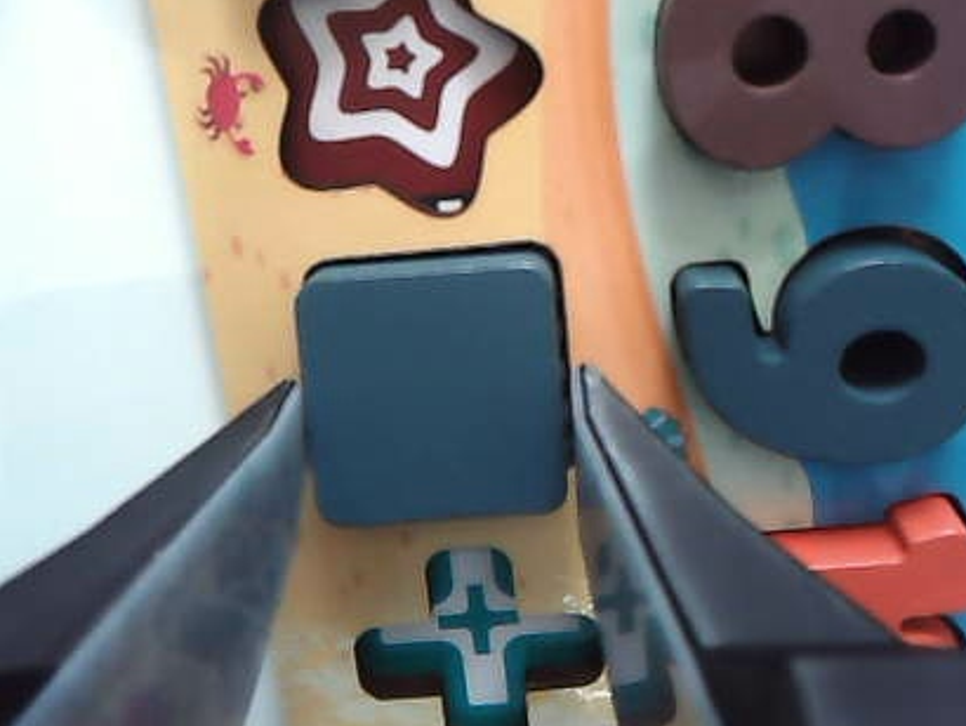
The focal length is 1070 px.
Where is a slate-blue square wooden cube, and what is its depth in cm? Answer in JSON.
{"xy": [432, 357], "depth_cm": 12.5}
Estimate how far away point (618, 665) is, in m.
0.11
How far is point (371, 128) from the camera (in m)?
0.14
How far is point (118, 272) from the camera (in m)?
0.14
